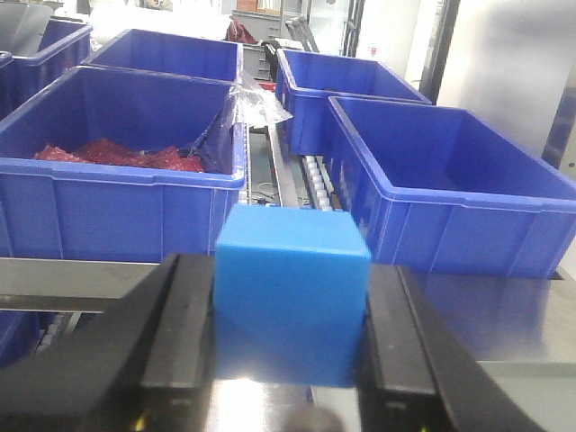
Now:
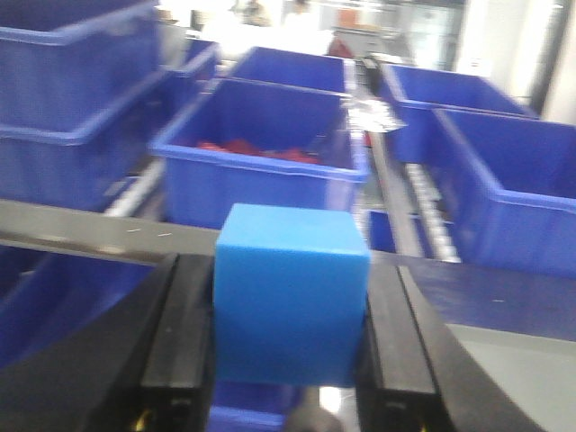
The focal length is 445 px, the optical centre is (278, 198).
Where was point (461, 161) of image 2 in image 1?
[353, 154]
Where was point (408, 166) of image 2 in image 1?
[304, 158]
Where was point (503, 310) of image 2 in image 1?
hidden
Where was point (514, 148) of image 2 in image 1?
[409, 136]
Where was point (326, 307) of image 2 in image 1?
moved
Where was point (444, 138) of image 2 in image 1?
[336, 128]
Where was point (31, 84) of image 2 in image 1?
out of view
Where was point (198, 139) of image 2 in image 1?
[44, 142]
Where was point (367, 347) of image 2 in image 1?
on the gripper
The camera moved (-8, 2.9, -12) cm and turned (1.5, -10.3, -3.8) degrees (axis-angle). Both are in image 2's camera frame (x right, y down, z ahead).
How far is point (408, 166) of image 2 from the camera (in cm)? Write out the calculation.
In image 1: (304, 158)
Lens distortion: small
Corrected for the turn = (304, 158) rotated by (-1.5, 10.3, 3.8) degrees = (388, 173)
Shift in x = 388 - 408 = -20 px
Pixels from centre = 388 - 278 = 110 px
Depth = (focal length · move right - pixels from centre · move ahead) / shift = (445 · (-8) - 110 · (-12)) / (-20) = (-3560 - (-1320)) / (-20) = -2240 / (-20) = 112.0 cm
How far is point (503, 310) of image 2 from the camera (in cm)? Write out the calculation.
In image 1: hidden, so can't triangulate
Estimated depth ≈ 65.3 cm
